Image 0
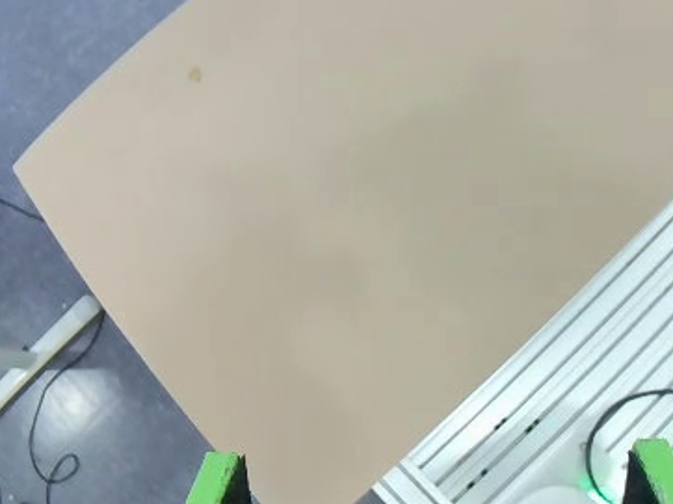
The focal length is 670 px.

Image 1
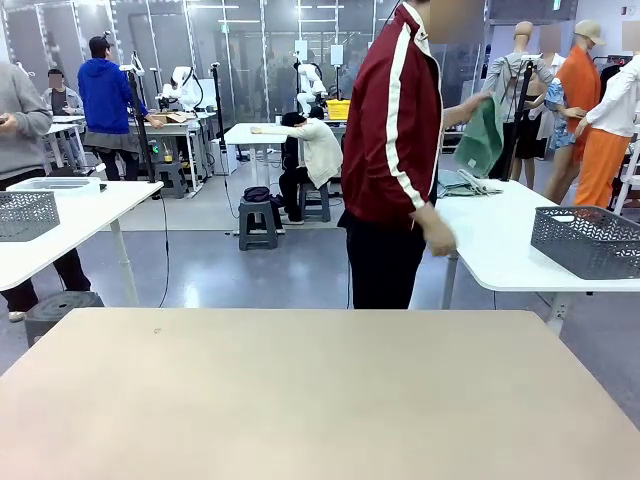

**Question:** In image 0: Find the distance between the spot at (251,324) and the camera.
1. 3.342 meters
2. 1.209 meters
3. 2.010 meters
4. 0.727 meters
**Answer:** 4.

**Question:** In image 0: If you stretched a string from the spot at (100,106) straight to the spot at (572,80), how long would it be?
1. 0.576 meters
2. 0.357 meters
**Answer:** 1.

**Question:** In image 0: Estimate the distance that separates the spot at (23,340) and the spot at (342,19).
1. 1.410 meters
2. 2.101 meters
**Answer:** 1.

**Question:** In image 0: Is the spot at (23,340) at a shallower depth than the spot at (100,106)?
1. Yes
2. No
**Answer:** 2.

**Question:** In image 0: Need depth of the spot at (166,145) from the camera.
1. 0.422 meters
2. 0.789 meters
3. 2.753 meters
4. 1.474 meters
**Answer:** 2.

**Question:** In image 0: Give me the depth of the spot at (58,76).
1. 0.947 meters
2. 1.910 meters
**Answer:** 2.

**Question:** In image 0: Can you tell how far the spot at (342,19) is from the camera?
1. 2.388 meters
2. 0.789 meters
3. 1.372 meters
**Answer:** 2.

